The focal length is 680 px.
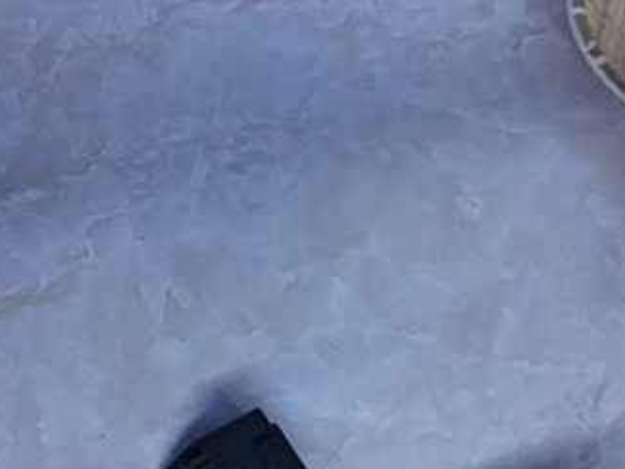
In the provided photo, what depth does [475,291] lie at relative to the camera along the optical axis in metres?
0.312

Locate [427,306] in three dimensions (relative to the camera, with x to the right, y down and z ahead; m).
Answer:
(0.052, 0.033, 0.305)

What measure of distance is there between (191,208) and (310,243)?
0.055 m

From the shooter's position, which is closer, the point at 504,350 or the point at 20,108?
the point at 20,108

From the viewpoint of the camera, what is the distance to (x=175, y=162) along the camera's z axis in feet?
0.971

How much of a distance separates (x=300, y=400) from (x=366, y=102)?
0.142 meters

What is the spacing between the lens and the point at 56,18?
0.298 m

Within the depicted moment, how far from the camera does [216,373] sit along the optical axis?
0.918ft

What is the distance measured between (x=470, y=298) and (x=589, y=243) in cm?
7.7

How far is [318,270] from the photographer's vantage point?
29.9 centimetres

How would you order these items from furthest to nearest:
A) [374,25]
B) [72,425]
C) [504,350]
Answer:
[374,25] > [504,350] > [72,425]

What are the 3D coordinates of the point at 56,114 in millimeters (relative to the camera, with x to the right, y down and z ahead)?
(-116, -53, 289)

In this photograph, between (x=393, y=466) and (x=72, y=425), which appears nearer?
(x=72, y=425)

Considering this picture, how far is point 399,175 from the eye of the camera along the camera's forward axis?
316mm

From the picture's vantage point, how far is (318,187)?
1.008 feet

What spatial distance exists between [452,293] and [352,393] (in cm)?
6.6

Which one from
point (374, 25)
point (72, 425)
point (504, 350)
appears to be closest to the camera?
point (72, 425)

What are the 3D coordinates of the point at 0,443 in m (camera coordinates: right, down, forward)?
(-0.130, 0.087, 0.254)

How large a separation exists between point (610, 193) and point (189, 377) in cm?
23.5

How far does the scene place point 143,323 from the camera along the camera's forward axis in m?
0.278

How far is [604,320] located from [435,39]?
16.9 centimetres

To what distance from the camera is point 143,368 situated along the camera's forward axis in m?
0.274

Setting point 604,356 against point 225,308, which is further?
point 604,356
